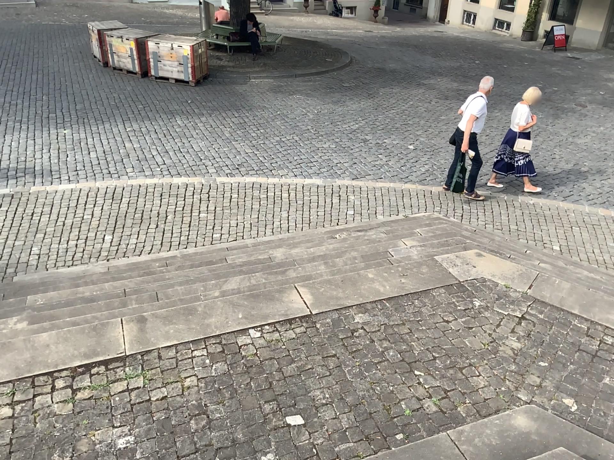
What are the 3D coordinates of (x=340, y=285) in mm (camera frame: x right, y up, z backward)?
(286, -406, -3762)

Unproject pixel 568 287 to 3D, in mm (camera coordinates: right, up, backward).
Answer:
(1962, -421, -3744)

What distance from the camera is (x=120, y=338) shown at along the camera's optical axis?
10.3 feet

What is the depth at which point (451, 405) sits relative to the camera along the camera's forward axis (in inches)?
109

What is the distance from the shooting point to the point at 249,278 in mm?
4297

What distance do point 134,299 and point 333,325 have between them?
5.49 ft

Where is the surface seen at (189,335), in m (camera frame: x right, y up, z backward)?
(-0.69, -0.65, -3.14)

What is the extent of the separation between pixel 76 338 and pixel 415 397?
2.06m

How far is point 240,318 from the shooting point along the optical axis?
11.0 ft

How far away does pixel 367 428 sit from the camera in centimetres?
260

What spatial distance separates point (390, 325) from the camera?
10.9ft

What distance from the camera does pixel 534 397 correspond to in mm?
2814

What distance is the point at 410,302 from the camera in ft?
11.7

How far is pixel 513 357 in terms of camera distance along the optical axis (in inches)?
122

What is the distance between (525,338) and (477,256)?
3.25 feet

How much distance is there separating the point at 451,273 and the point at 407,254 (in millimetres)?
601
